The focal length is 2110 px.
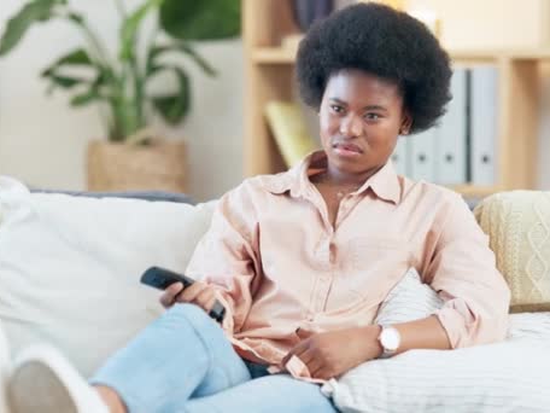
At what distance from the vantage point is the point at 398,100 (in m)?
3.57

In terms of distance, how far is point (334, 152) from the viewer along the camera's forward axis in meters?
3.53

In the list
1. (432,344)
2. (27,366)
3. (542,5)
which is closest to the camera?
(27,366)

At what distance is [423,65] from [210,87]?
3.47 metres

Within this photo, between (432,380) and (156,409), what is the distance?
0.43 m

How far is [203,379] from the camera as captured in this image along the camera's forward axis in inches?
120

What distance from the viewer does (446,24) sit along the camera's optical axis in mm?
6227

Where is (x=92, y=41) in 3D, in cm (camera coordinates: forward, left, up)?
(696, 60, 54)

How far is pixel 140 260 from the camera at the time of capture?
3736 mm

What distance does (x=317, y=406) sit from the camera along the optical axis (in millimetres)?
3040

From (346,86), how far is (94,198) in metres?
0.63

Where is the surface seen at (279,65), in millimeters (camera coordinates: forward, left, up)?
(6376, -13, 424)

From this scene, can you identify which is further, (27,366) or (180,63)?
(180,63)

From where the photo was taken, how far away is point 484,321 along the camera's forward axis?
3.27 meters

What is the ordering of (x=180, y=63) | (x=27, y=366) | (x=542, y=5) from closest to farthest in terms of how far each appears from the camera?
1. (x=27, y=366)
2. (x=542, y=5)
3. (x=180, y=63)

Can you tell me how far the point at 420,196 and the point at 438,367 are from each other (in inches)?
21.2

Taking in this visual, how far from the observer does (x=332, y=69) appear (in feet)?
11.8

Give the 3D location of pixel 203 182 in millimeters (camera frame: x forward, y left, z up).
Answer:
(7081, 241, 79)

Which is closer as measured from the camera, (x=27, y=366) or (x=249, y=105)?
(x=27, y=366)

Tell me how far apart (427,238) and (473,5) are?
278 centimetres

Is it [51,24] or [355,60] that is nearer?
[355,60]

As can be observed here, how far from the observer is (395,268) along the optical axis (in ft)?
11.2

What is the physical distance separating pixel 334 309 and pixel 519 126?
8.33 ft
